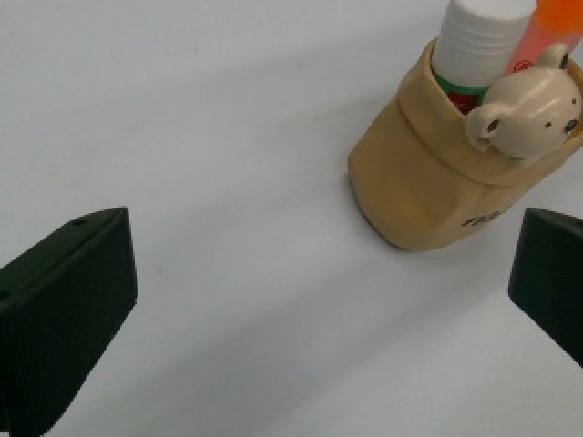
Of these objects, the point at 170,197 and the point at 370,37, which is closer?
the point at 170,197

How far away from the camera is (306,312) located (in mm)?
173

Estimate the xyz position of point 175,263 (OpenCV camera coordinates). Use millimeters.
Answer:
(-50, 19, 173)

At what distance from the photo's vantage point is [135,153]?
0.20m

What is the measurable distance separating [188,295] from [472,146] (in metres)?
0.12

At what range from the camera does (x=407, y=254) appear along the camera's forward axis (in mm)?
196

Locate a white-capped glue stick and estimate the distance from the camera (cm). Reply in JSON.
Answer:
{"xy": [478, 35], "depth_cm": 12.3}

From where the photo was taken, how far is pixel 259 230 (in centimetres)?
18.8

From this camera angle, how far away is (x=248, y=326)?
166 millimetres

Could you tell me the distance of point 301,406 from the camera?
0.508ft

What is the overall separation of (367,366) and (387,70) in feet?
0.62

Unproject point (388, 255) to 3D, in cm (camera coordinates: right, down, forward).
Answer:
(4.8, 1.8, 19.4)

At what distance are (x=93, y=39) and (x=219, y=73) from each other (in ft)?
0.24

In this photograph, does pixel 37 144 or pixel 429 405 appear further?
pixel 37 144

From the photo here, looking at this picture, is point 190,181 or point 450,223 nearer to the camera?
point 450,223

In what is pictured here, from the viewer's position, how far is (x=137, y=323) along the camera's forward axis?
0.16 m

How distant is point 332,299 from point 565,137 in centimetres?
10.7

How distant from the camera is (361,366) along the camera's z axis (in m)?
0.17

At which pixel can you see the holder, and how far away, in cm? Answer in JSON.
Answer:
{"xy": [449, 179], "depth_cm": 15.0}
